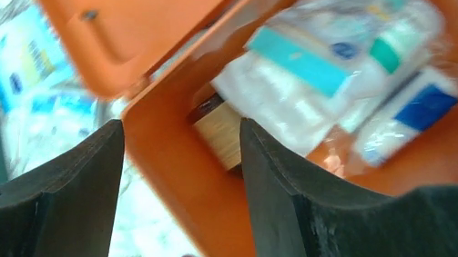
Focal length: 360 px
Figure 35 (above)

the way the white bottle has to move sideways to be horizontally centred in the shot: left.
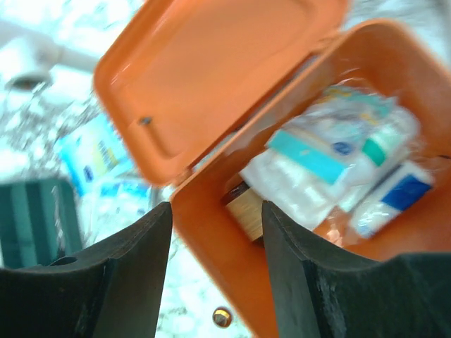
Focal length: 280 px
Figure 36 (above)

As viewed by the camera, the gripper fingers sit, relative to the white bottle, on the left.
